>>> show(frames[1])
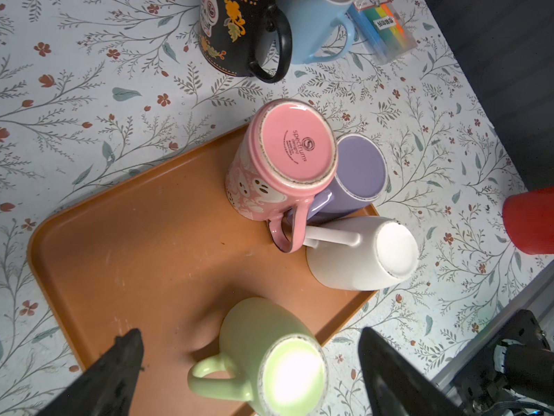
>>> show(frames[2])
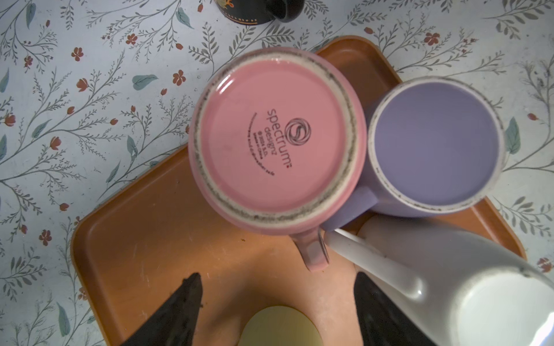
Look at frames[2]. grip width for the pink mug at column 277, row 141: 8.1 centimeters
